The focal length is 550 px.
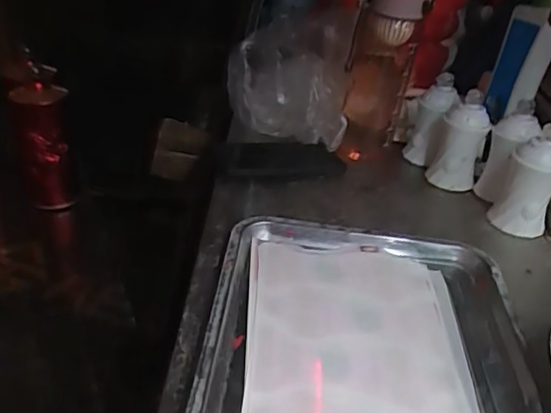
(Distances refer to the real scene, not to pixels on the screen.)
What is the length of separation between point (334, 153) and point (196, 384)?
0.44 metres

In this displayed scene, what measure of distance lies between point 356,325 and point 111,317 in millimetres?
319

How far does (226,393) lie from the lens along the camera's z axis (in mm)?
394

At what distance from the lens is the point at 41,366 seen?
0.59m

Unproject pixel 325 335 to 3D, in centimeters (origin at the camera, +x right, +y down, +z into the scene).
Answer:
(4.1, 10.6, 45.4)

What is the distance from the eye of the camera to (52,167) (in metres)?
0.80

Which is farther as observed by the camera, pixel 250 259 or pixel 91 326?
pixel 91 326

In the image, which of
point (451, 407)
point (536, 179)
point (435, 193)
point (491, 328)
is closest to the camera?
point (451, 407)

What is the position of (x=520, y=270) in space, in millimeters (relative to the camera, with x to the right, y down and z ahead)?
(246, 65, 565)

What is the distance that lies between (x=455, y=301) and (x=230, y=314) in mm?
217

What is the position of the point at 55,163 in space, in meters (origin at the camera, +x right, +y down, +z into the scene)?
(-0.328, -0.064, 0.799)

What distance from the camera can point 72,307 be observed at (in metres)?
0.66

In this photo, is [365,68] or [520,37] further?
[520,37]

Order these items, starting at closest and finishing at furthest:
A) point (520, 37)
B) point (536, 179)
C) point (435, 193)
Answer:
point (536, 179), point (435, 193), point (520, 37)

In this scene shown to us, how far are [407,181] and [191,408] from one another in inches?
18.64

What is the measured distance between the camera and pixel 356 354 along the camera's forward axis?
443 millimetres

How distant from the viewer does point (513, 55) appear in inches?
32.09

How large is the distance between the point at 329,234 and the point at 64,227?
0.48 metres

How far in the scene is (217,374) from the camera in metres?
0.40

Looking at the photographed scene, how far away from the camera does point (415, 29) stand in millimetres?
677

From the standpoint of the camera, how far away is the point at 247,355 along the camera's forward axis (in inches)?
16.89

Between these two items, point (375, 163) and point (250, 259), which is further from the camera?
point (375, 163)

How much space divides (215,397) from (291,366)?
0.07 m
